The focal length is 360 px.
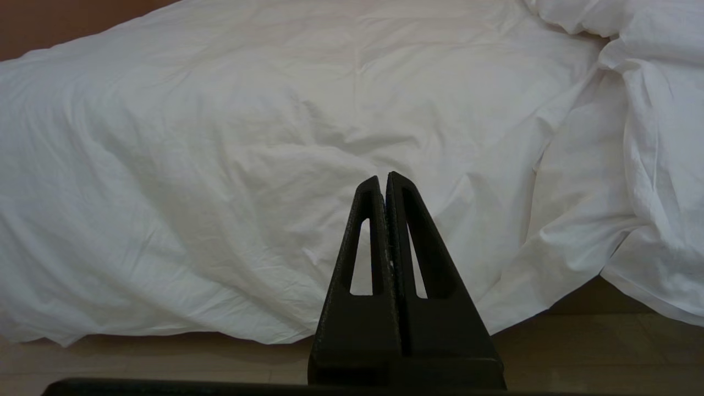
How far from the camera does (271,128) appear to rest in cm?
51.2

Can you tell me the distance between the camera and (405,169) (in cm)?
49.4

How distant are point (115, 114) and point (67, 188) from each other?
0.141 meters

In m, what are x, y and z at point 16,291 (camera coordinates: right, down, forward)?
(-0.568, 0.148, 0.600)

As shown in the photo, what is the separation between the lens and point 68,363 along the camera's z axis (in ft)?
2.608

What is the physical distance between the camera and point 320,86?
534mm

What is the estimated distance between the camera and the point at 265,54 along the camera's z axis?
604 millimetres

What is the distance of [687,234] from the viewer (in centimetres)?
30.2

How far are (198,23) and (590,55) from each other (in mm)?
832

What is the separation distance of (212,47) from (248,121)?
0.939 feet

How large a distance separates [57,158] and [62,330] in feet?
1.061

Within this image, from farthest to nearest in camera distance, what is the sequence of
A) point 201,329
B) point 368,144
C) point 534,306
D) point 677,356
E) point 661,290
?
point 677,356 > point 201,329 > point 368,144 > point 534,306 > point 661,290

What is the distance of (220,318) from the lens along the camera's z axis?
0.592 metres

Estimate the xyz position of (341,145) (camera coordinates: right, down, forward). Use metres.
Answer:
(-0.017, -0.082, 0.509)

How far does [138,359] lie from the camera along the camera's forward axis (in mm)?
792

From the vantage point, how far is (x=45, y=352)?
0.818 metres

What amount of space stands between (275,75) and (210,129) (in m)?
0.129

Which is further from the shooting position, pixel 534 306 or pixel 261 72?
pixel 261 72

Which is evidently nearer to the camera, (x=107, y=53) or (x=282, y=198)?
(x=282, y=198)

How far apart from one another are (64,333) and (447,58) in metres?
0.836

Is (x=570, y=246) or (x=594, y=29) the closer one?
(x=570, y=246)

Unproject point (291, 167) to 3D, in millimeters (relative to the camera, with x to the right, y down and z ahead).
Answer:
(-87, -50, 509)

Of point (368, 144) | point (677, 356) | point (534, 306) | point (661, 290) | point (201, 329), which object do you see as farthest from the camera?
point (677, 356)
